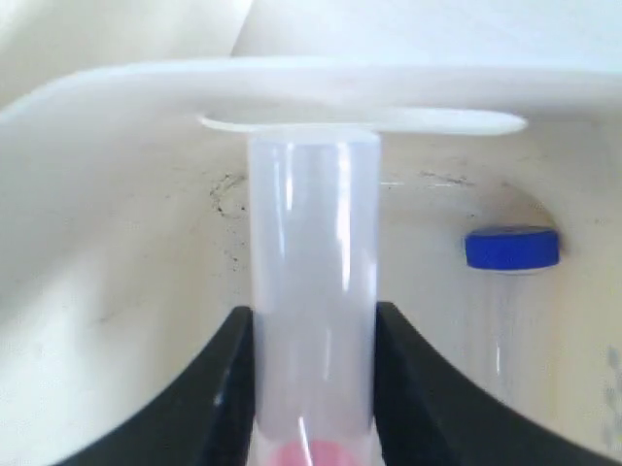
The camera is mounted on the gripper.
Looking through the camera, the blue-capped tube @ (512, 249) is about 20.8 centimeters away.
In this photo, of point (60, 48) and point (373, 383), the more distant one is point (60, 48).
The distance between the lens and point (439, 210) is 21.9 centimeters.
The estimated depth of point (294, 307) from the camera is 10.8 centimeters.
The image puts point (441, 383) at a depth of 8.1 centimeters.
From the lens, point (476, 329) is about 21.9 centimeters away.
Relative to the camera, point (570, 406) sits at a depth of 21.4 centimeters.
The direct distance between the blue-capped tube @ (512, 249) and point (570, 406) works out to 7.5 centimeters.
